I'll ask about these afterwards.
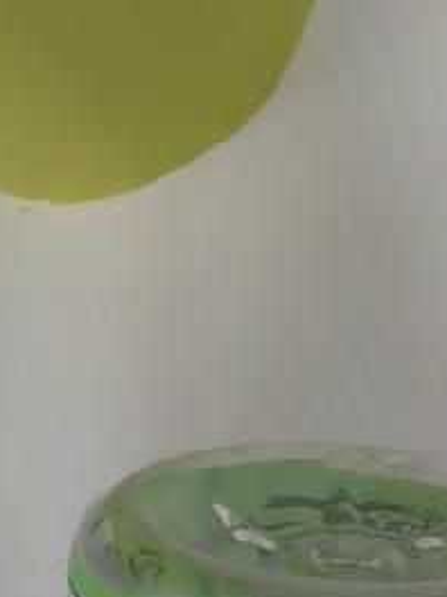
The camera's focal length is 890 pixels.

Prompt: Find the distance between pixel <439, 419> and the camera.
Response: From where the picture was taken, pixel <439, 419> is about 238 mm away.

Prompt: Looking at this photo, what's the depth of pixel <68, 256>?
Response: Pixel <68, 256> lies at roughly 278 mm from the camera.

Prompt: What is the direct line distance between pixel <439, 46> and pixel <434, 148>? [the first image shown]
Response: Pixel <439, 46> and pixel <434, 148> are 32 mm apart.

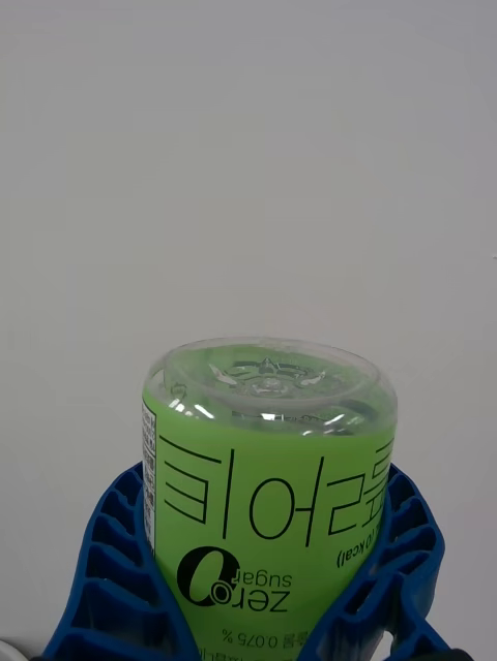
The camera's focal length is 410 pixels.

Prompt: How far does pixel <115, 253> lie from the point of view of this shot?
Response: Pixel <115, 253> appears at a camera distance of 266 mm.

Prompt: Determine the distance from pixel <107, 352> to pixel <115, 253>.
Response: A string stretched from pixel <107, 352> to pixel <115, 253> would measure 66 mm.

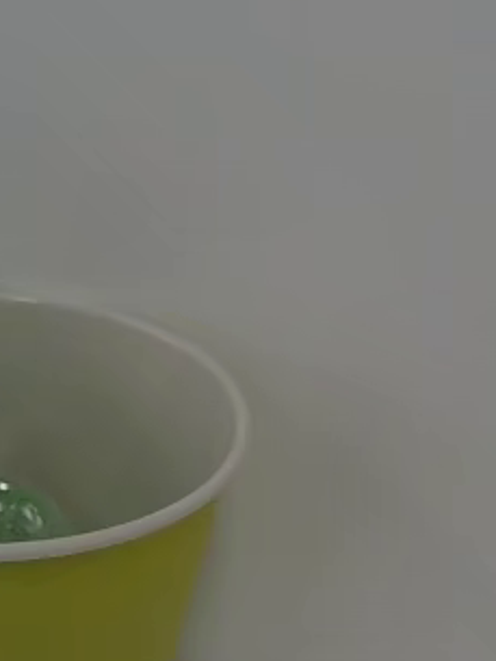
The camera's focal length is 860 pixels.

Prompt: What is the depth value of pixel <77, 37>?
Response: Pixel <77, 37> has a depth from the camera of 385 mm.

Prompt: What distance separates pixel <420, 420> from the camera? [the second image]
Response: Pixel <420, 420> has a depth from the camera of 268 mm.

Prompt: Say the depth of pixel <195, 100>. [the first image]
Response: The distance between the lens and pixel <195, 100> is 260 mm.

